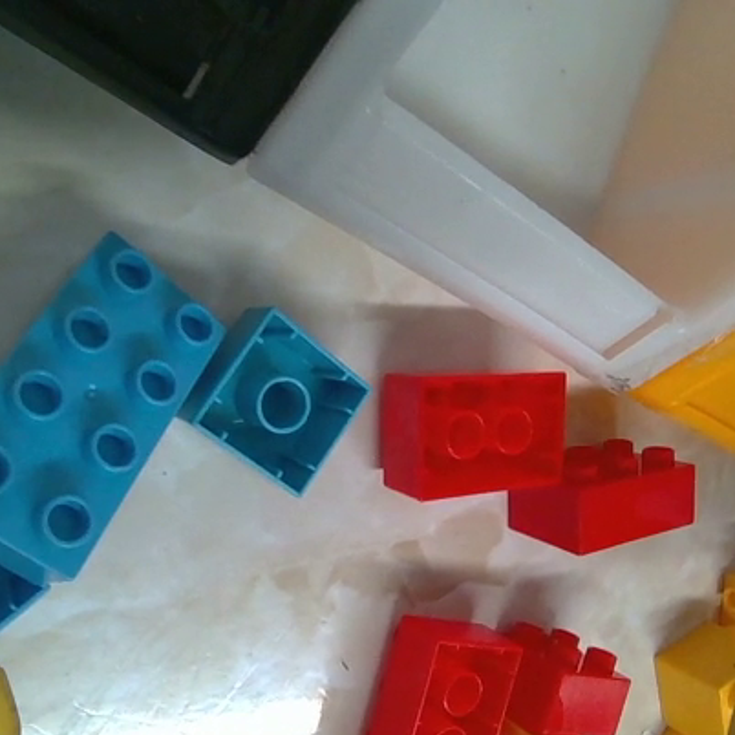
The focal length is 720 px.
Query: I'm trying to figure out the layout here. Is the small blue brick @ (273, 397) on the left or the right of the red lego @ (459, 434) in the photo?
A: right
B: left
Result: B
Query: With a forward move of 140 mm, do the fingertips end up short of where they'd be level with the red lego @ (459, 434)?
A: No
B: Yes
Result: A
